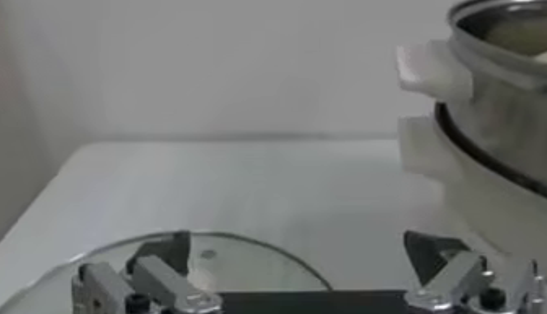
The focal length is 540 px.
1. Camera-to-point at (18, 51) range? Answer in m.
0.677
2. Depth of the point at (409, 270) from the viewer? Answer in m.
0.468
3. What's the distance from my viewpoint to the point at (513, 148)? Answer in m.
0.297
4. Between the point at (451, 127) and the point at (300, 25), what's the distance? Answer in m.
0.333
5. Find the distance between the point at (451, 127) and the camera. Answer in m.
0.355
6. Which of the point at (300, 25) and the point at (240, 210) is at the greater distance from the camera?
point at (300, 25)
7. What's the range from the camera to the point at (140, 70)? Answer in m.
0.681
